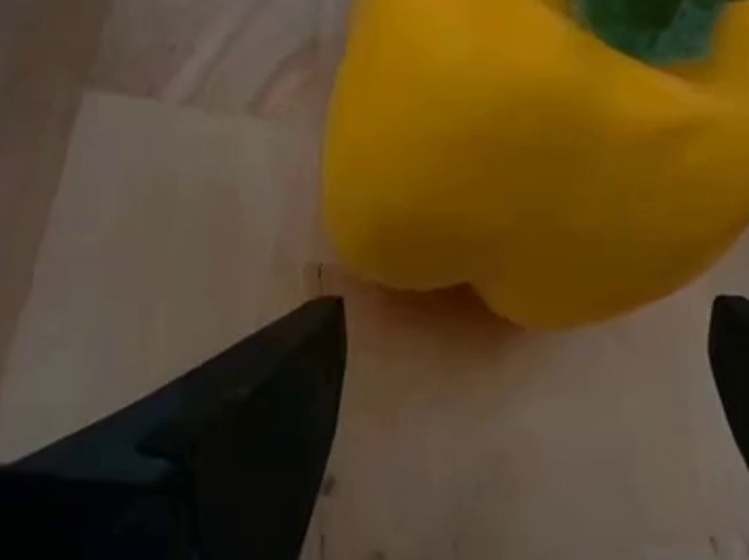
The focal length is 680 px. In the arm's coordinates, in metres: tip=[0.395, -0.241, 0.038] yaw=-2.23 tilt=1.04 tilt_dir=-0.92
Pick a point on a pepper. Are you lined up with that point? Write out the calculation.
Pepper: at (554, 82)
Where the gripper would land if it went straight down: (462, 401)
Gap right in the image ≈ -0.016 m (measured parallel to the ground, though from here the point appears right of the landing spot)
Gap up in the image ≈ 0.016 m
Image right, in the arm's axes = (cos(yaw), sin(yaw)) = (cos(-2.23), sin(-2.23)) = (-0.612, -0.790)
Image up, in the arm's axes = (-sin(yaw), cos(yaw)) = (0.790, -0.612)
Move = gap right * image right + gap up * image up = -0.016 * (-0.612, -0.790) + 0.016 * (0.790, -0.612) = (0.022, 0.003) m
Goal = tip + move = (0.395, -0.241) + (0.022, 0.003) = (0.417, -0.238) m
Length of the move = sqrt(0.022^2 + 0.003^2) = 0.022 m
Lined up (within 0.02 m)? 0.022 >= 0.02, so no
